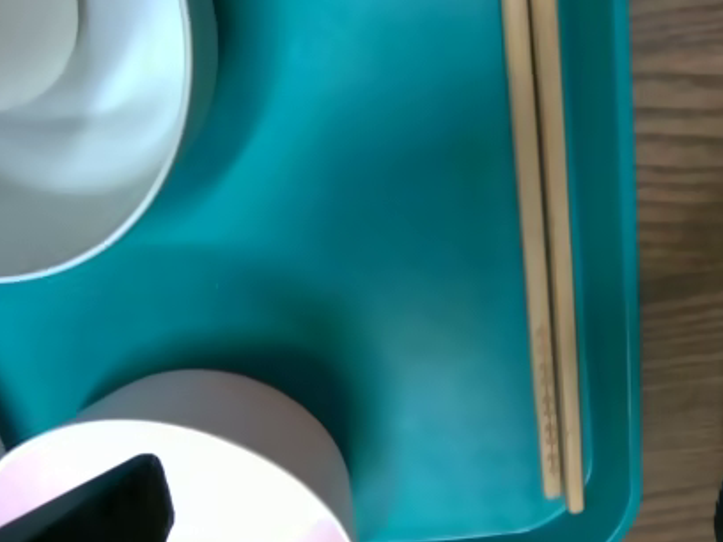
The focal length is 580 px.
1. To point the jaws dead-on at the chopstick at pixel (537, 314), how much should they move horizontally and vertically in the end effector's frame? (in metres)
0.032 right and 0.020 down
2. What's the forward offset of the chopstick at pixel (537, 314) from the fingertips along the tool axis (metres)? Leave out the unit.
0.099
